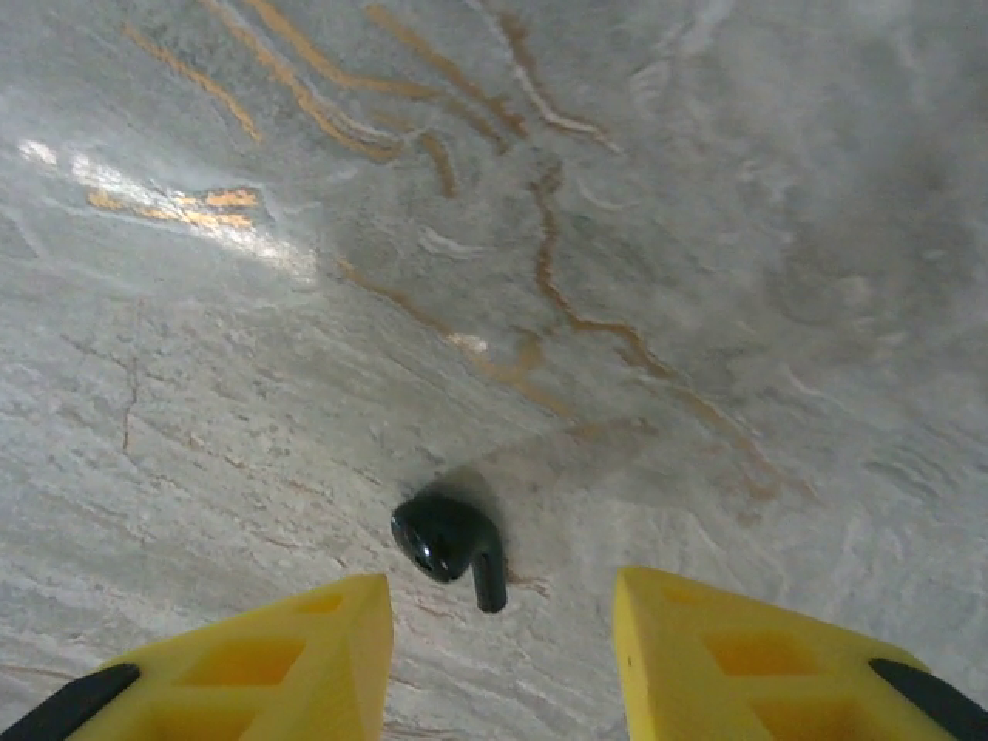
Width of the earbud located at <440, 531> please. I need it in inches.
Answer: 0.5 inches.
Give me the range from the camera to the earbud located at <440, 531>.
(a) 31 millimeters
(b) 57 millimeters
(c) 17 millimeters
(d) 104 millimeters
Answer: (d)
